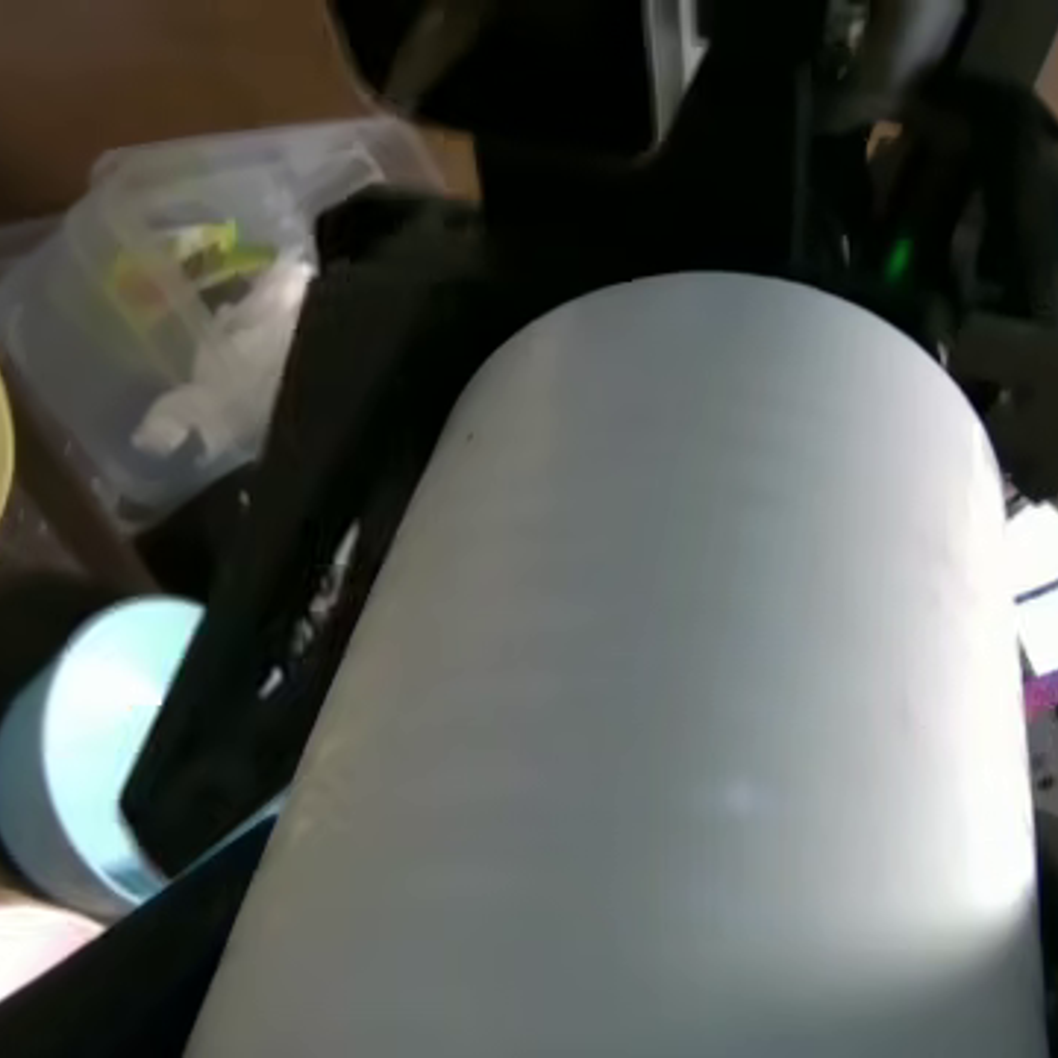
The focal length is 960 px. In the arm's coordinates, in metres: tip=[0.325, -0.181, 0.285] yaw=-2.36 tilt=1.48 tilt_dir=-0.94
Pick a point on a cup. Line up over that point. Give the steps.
Cup: pixel (689, 677)
Going straight down, the gripper lands at: (631, 868)
Error right in the picture ≈ -0.025 m, ignoring height (the point only appears right of the landing spot because of the viewpoint)
Error up in the picture ≈ -0.006 m, ignoring height (the point only appears above the landing spot because of the viewpoint)
Picture right, in the arm's axes = (cos(yaw), sin(yaw)) = (cos(-2.36), sin(-2.36)) = (-0.710, -0.704)
Picture up, in the arm's axes = (-sin(yaw), cos(yaw)) = (0.704, -0.710)
Move = error right * picture right + error up * picture up = -0.025 * (-0.710, -0.704) + (-0.006) * (0.704, -0.710) = (0.014, 0.022) m
Target = tip + move = (0.325, -0.181) + (0.014, 0.022) = (0.339, -0.159) m
Distance to move = sqrt(0.014^2 + 0.022^2) = 0.026 m
Lined up before the move (within 0.02 m)? 0.026 >= 0.02, so no
